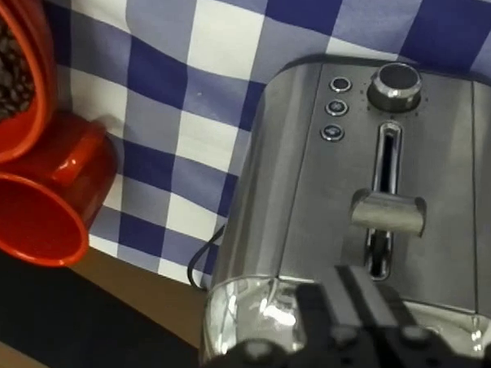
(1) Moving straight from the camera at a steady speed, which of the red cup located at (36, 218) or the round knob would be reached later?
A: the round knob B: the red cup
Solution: B
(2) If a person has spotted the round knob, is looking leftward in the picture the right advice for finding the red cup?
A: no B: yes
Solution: B
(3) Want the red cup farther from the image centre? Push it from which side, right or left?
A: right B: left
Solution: A
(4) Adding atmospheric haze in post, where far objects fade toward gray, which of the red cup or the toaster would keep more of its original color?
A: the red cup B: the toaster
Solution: B
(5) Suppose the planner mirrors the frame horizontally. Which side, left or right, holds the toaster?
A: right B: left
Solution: B
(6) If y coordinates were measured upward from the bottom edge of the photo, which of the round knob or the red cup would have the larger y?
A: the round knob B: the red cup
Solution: A
